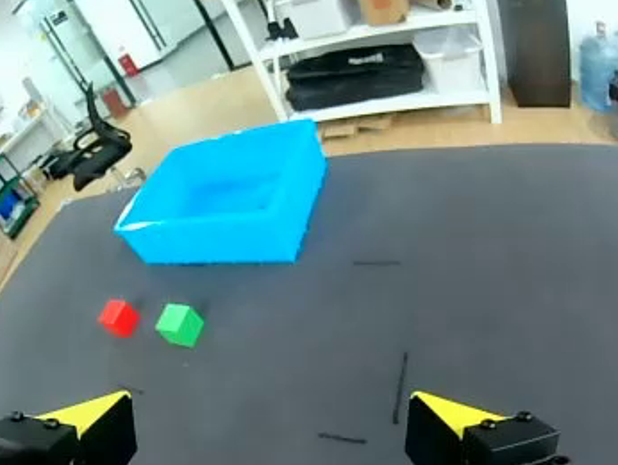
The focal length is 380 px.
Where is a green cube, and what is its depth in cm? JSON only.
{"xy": [177, 324], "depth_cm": 35.1}
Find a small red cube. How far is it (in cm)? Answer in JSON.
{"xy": [116, 317], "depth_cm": 39.7}
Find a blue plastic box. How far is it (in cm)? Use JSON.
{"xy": [224, 194], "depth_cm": 51.7}
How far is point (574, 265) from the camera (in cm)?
25.4
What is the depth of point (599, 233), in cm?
25.9
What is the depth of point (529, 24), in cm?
116.4
